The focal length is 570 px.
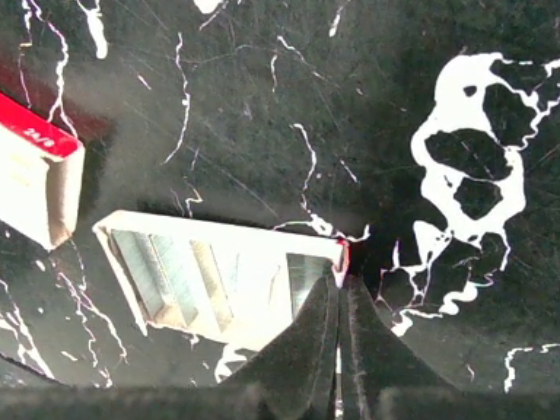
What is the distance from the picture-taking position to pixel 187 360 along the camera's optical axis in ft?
0.69

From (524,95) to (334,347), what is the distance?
57 millimetres

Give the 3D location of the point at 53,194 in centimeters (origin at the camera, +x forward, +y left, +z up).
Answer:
(16.9, 6.3, 0.4)

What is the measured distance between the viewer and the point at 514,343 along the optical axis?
13.6cm

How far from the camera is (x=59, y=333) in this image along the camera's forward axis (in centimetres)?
24.2

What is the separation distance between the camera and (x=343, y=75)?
0.12 m

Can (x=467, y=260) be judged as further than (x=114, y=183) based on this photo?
No

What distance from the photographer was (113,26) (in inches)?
5.32

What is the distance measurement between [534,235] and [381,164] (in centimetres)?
3.6

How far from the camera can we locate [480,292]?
0.13 m

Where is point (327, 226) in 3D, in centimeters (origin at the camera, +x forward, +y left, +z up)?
(14.1, -1.2, -0.4)

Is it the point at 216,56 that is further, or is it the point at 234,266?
the point at 234,266

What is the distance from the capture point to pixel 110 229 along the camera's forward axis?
6.58 inches

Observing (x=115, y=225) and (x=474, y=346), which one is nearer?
(x=474, y=346)

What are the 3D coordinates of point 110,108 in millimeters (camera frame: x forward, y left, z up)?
(151, 43, 26)

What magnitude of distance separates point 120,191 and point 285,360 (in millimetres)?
96

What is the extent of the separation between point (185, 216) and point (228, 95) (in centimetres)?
4.4

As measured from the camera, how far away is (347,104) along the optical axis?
0.12m

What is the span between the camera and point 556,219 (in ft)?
0.37

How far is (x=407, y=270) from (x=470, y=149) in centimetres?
3.8

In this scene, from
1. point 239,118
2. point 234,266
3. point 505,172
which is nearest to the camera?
point 505,172

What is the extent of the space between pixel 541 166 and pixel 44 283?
0.18m

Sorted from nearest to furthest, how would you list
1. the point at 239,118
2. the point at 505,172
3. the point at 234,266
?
the point at 505,172
the point at 239,118
the point at 234,266
